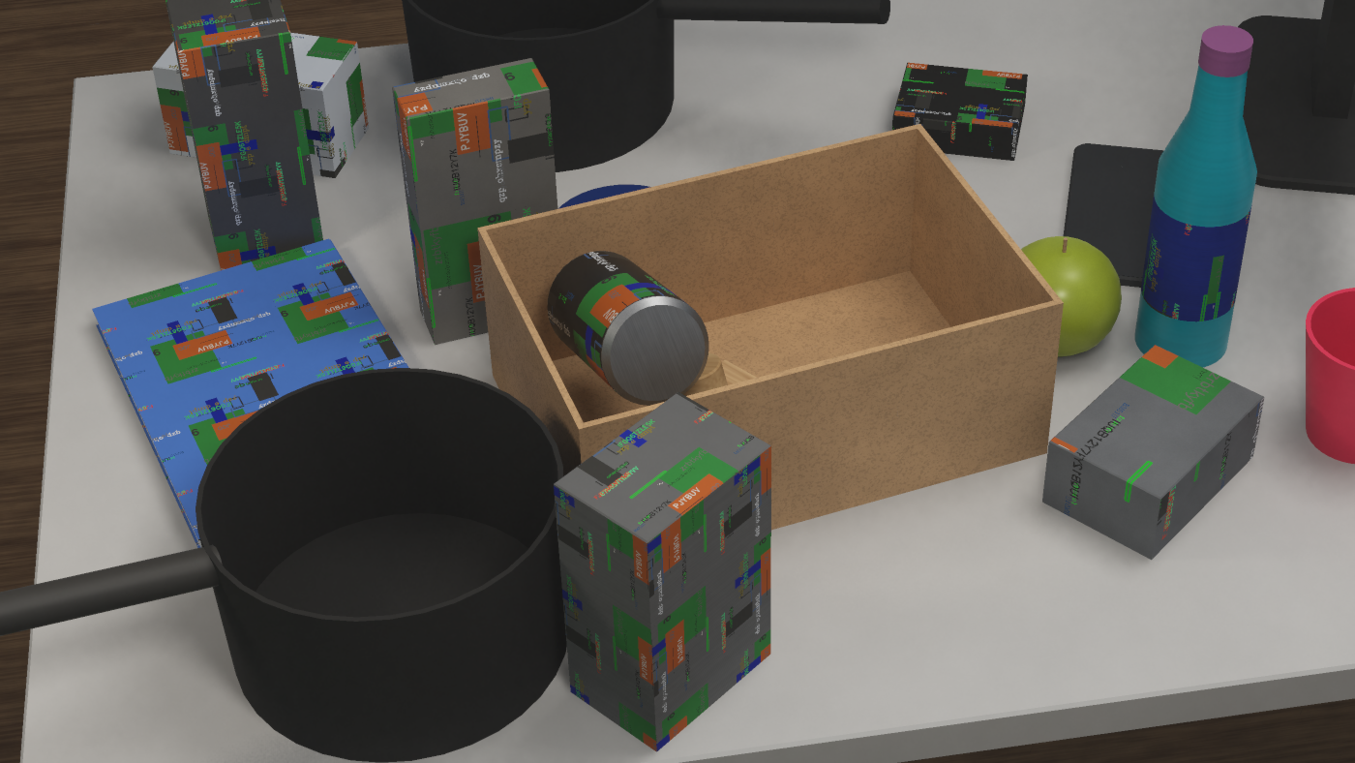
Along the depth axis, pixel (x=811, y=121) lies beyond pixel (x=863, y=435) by 0.35 meters.
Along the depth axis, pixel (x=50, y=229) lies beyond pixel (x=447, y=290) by 1.49 meters.
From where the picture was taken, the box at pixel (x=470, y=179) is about 1.44 meters away.
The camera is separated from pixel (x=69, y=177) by 1.67 meters.
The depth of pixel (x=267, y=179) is 1.54 meters.
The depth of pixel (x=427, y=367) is 1.50 meters.
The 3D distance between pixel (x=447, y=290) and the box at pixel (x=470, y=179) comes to 0.09 meters.
